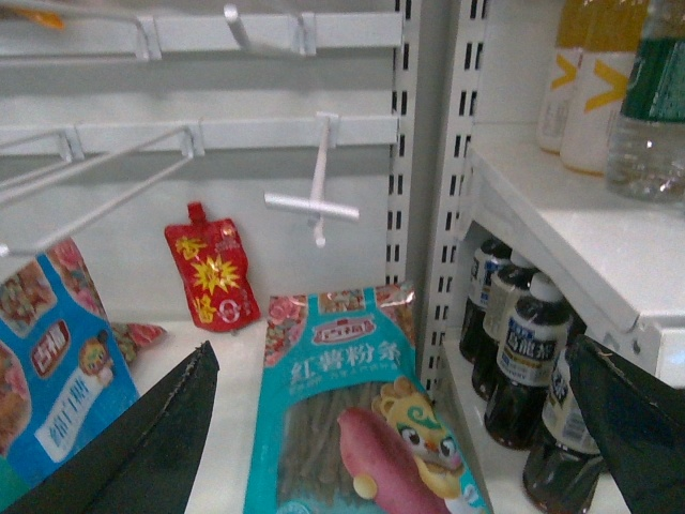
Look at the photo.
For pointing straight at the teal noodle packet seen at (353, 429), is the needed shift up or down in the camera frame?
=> Move the hand down.
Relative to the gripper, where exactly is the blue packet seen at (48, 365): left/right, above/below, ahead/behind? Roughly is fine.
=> The move is 22 centimetres left, 14 centimetres down and 15 centimetres forward.
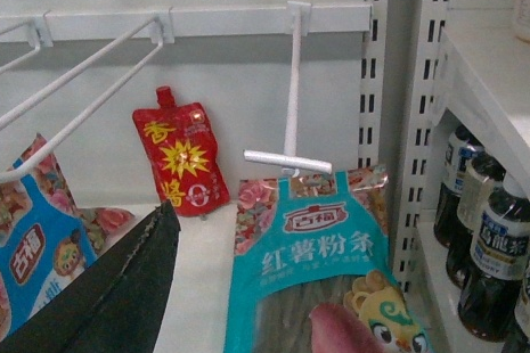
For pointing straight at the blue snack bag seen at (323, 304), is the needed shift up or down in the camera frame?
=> Move the hand down.
